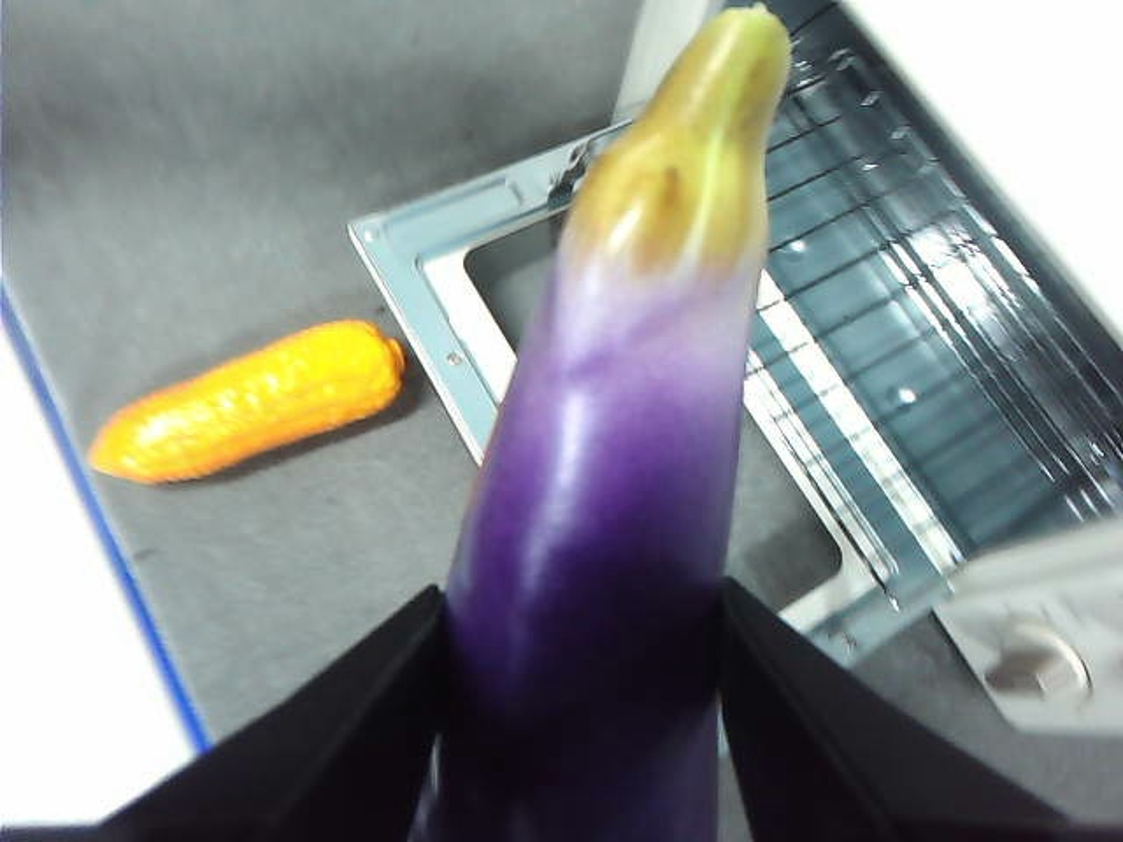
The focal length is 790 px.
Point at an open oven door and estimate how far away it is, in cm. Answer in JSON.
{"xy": [422, 279], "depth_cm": 37.8}
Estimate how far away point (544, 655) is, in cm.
9.8
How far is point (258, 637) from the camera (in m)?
0.35
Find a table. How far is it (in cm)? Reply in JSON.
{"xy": [265, 213], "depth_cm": 42.1}
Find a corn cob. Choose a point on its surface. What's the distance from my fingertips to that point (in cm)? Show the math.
Where the fingertips would meet: at (581, 608), depth ≈ 12.3 cm
Corn cob: at (248, 407), depth ≈ 34.4 cm
Forward = object depth - fingertip depth = 34.4 - 12.3 = 22.1 cm
Right of the fingertips ≈ -14.3 cm
Down from the fingertips ≈ -3.4 cm
Straight-line distance = √(forward² + right² + down²) = √(22.1² + (-14.3)² + (-3.4)²) = 26.5 cm
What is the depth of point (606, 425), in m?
0.10
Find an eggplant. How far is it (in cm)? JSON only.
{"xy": [615, 441], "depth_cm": 9.7}
